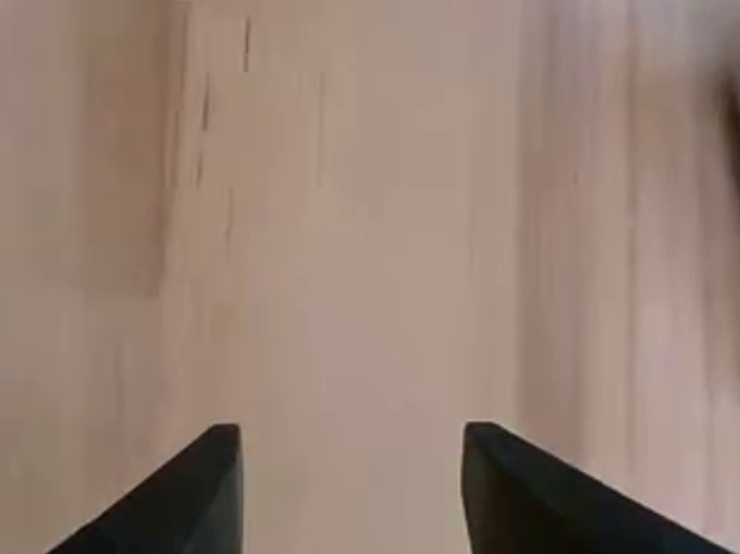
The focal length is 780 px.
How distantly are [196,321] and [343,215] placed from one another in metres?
0.05

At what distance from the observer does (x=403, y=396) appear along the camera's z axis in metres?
0.21

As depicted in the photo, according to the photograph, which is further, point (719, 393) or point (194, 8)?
point (719, 393)

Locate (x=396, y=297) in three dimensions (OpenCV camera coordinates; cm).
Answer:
(0.7, 0.6, 21.2)

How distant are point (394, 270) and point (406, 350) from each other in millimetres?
22

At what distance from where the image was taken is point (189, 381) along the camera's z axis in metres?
0.18

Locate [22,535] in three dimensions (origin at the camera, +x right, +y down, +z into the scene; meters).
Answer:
(-0.072, 0.054, 0.153)

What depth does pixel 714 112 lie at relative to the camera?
0.30m

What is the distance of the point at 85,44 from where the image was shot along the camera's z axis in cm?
17.2

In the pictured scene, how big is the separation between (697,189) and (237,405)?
0.19 metres

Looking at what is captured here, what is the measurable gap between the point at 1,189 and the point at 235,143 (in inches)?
2.22

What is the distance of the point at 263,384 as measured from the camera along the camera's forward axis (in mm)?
187

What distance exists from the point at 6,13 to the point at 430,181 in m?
0.12

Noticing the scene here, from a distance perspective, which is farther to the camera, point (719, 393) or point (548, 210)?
point (719, 393)

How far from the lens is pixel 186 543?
0.07 metres

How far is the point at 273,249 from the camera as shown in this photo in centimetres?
19.3

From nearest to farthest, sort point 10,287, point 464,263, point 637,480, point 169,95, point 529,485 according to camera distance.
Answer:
1. point 529,485
2. point 10,287
3. point 169,95
4. point 464,263
5. point 637,480

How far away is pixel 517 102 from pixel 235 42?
0.303ft

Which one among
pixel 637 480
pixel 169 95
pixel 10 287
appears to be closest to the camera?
pixel 10 287

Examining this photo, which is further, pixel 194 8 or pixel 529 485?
pixel 194 8

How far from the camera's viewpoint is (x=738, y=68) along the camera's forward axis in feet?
1.00

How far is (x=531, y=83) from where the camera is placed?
248mm

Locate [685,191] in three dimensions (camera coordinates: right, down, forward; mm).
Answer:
(108, -29, 283)
